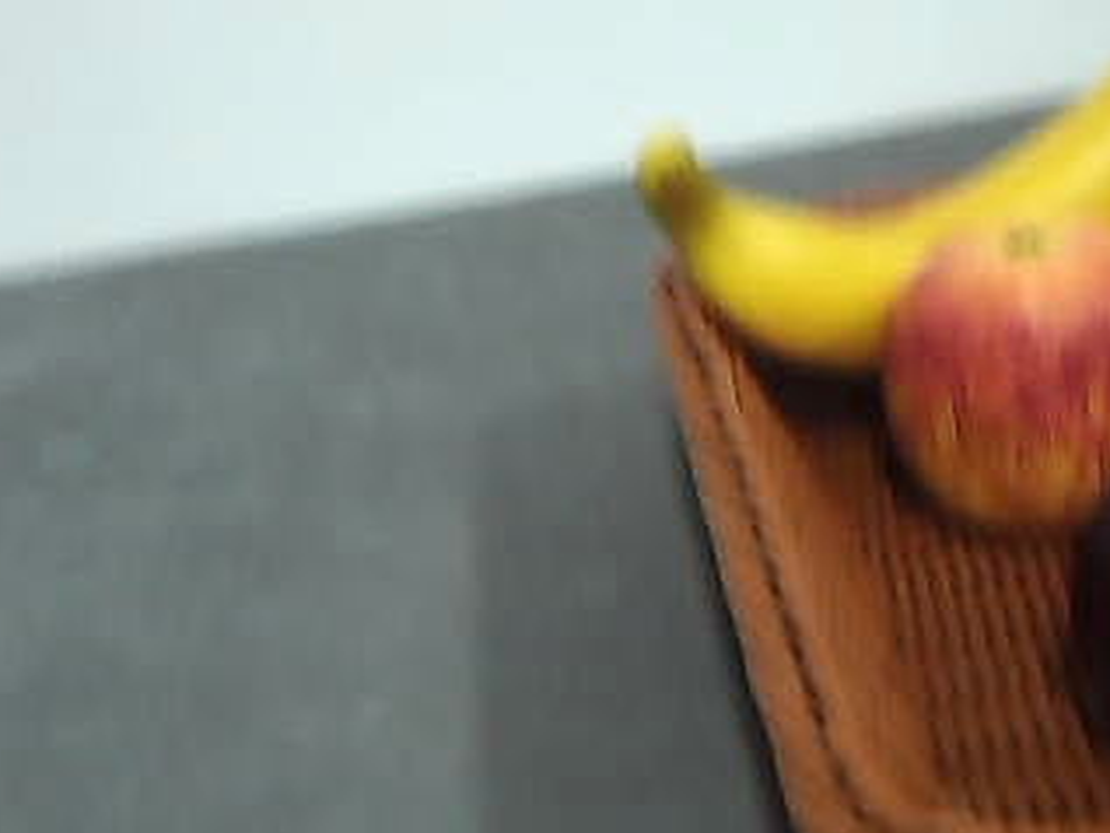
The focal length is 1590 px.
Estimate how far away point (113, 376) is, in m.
0.585
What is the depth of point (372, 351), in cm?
57.1
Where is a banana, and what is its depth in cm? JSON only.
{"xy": [807, 281], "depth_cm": 39.8}
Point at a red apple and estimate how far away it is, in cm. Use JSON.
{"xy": [1031, 362], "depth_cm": 34.7}
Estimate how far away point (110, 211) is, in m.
0.699
